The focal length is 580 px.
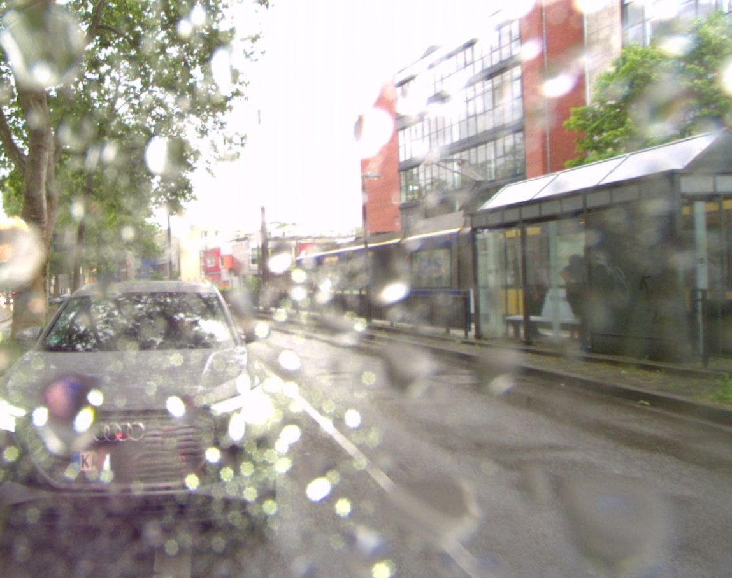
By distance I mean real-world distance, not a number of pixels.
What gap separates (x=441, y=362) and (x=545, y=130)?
28259 mm

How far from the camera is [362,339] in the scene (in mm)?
16536

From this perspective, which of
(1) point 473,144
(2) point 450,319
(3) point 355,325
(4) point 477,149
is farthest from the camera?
(4) point 477,149

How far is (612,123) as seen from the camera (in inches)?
1218

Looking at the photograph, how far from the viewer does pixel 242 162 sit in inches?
708

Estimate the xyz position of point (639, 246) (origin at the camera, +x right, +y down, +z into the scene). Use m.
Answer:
(3.54, -0.60, 9.71)

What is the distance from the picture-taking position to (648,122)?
98.8ft

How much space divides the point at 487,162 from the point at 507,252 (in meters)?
29.4

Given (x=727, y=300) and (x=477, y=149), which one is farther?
(x=477, y=149)

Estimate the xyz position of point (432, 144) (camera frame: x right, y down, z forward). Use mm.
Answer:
(3946, -10416, 45372)

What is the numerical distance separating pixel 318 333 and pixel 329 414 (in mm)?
11649

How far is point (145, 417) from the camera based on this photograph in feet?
9.94

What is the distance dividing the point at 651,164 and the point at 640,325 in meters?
2.50

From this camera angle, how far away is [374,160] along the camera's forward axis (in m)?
51.9

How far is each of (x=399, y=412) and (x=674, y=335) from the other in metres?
3.89

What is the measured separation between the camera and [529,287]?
12626 millimetres

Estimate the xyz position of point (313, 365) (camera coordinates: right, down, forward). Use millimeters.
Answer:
(-1165, 1537, 11773)

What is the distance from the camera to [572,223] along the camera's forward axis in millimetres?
13012

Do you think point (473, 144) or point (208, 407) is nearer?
point (208, 407)

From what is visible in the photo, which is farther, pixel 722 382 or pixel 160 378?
pixel 722 382

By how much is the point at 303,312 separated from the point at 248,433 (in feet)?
73.1

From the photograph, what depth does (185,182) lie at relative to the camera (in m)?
18.5

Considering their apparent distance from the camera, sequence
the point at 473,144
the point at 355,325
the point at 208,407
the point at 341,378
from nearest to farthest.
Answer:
the point at 208,407 → the point at 341,378 → the point at 355,325 → the point at 473,144
